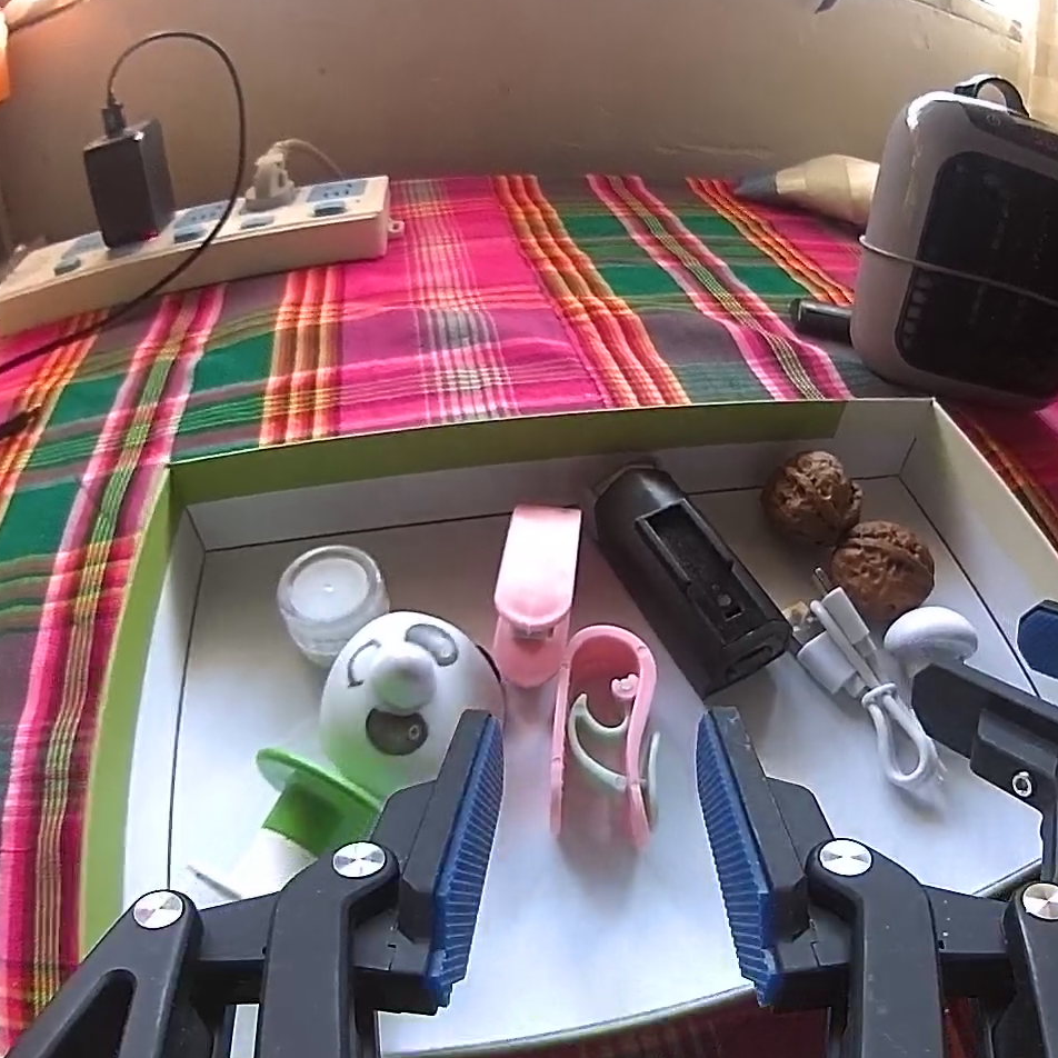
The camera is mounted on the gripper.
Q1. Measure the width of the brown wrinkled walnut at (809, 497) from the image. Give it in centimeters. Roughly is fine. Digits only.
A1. 3

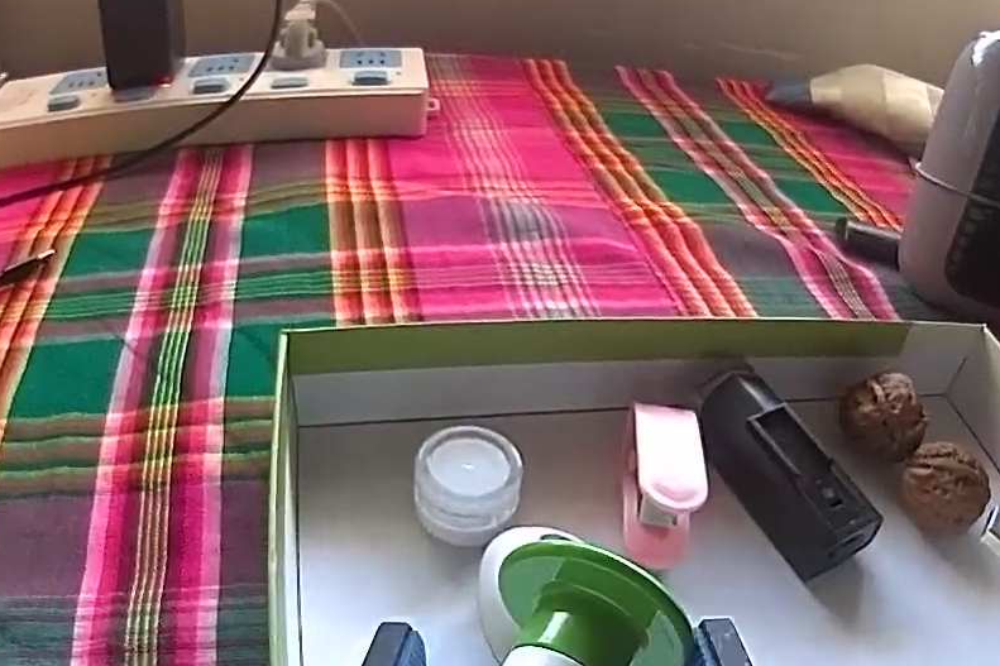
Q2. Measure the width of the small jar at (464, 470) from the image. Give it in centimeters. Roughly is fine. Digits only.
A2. 3

